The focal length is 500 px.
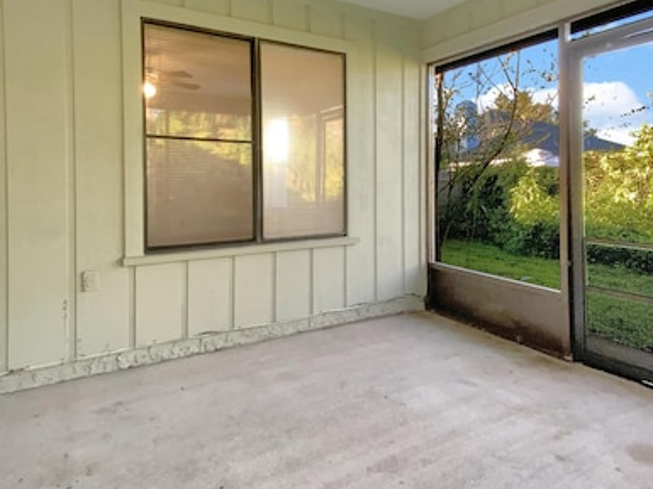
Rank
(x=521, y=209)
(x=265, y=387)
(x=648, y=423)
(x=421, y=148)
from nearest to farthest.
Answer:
(x=648, y=423) → (x=265, y=387) → (x=521, y=209) → (x=421, y=148)

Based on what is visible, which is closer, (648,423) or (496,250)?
(648,423)

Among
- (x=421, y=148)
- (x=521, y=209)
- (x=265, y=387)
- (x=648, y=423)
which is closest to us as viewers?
(x=648, y=423)

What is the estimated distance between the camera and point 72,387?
10.4ft

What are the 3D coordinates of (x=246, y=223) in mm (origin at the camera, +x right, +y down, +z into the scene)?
(-609, -164, 3941)

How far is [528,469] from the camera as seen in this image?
82.2 inches

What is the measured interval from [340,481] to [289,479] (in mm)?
214

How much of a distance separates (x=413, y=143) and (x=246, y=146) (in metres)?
1.68

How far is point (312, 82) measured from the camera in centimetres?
418

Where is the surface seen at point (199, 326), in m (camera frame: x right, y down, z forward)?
(-0.92, 0.60, 3.74)

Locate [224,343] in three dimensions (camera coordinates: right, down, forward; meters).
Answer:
(-0.76, 0.75, 3.84)

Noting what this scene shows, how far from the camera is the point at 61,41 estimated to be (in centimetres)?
321

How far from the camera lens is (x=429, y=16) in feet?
14.9

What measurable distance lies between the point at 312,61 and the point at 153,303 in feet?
7.49

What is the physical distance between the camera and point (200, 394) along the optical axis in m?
3.00

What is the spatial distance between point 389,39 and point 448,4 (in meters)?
0.59

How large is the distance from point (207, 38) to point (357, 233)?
194 cm

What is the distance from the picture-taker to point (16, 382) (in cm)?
313

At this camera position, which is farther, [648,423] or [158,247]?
[158,247]

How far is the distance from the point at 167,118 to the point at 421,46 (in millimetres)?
2503

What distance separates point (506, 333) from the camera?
391cm

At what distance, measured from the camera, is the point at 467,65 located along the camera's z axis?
4405 millimetres
